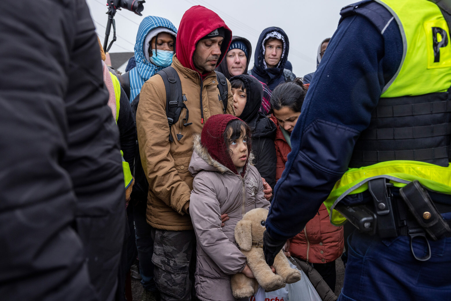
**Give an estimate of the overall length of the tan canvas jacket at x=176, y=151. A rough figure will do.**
About 0.6 m.

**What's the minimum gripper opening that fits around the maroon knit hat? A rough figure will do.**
About 0.2 m.

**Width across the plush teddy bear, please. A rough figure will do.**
About 0.2 m.

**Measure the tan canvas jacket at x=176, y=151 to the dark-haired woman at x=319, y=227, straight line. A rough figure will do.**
About 0.7 m.

